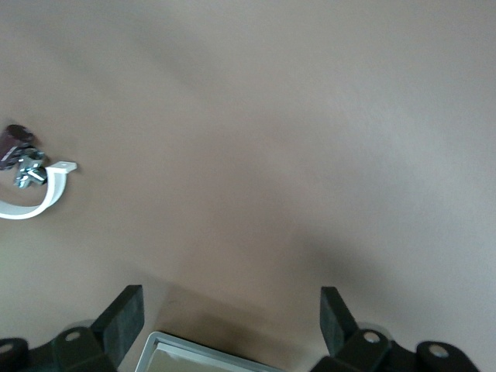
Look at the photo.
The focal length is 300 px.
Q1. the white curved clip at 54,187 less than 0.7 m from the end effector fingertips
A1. Yes.

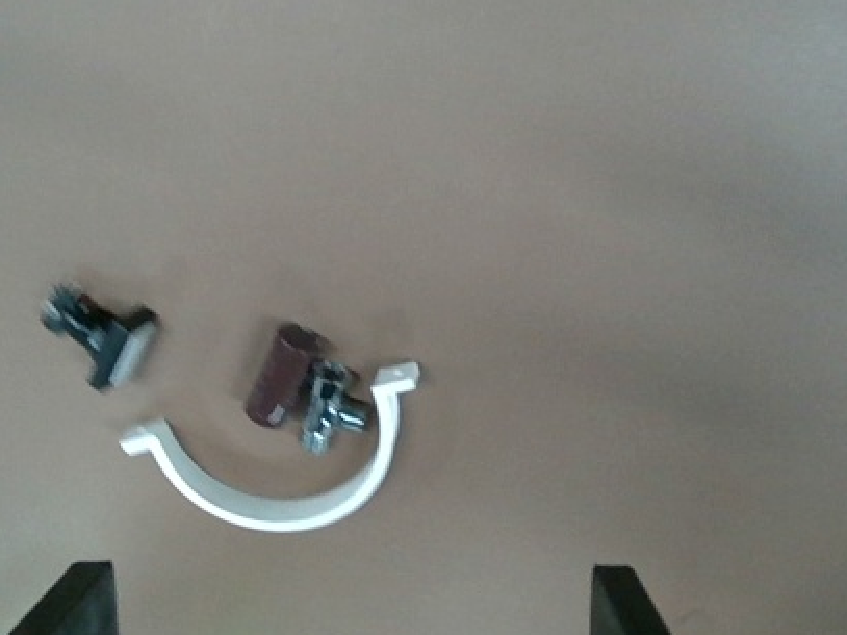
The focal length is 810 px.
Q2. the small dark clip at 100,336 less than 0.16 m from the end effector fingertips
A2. No.

